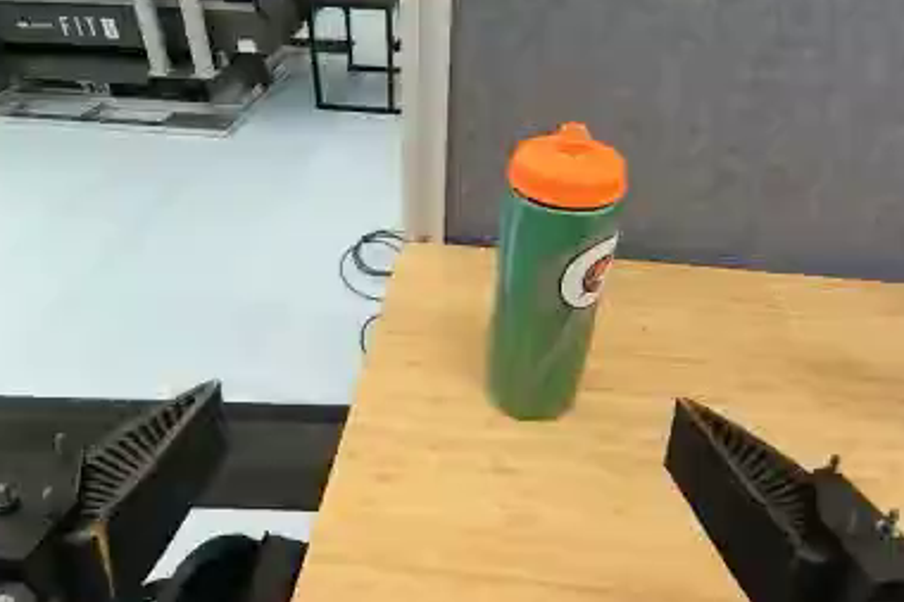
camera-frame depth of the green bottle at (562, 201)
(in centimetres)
The green bottle at (562, 201) has a depth from the camera of 32.1 centimetres.
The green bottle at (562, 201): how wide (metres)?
Measured across, the green bottle at (562, 201) comes to 0.067 metres.
